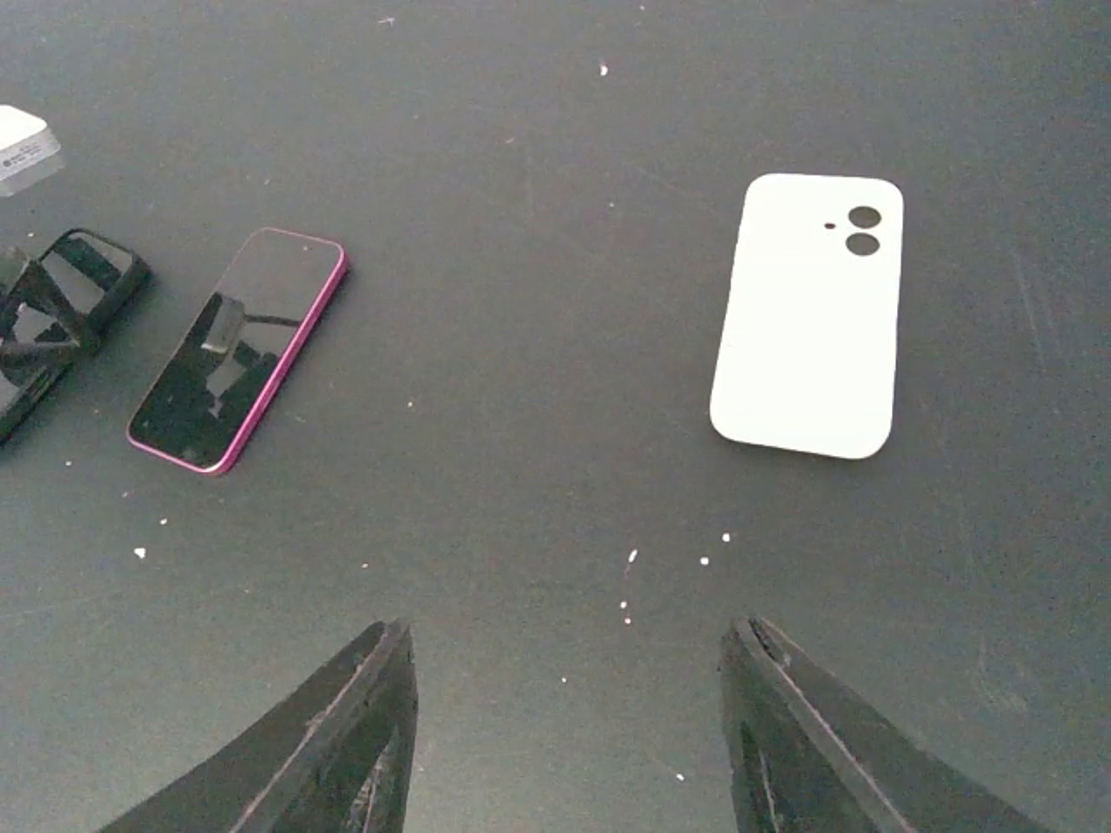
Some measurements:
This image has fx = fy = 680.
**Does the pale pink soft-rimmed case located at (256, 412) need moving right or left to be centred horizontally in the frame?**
right

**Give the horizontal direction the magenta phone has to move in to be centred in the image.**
right

